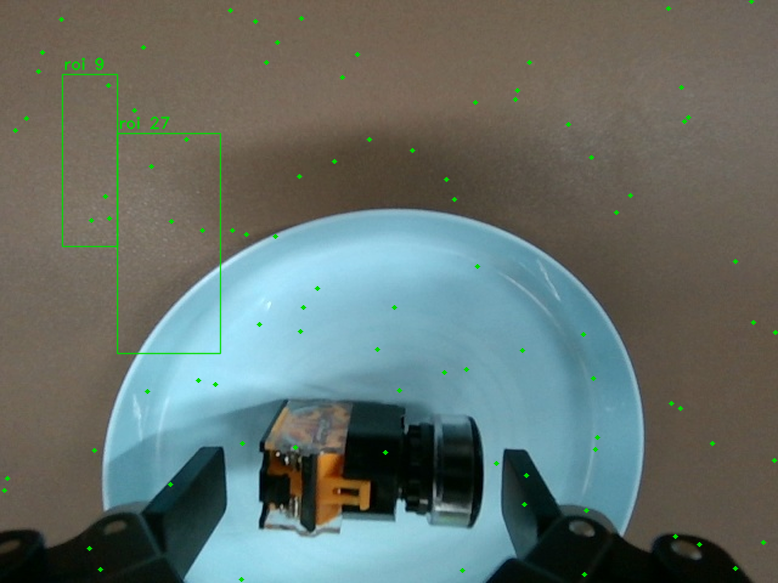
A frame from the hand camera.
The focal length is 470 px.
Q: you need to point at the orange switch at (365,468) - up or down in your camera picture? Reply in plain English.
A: Up, toward the orange switch at (365,468).
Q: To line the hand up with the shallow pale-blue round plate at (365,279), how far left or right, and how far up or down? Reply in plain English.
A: Move 0.1 cm to the right and 6.8 cm up.
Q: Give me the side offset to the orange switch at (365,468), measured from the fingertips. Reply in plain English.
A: Looks like 0.2 cm to the right.
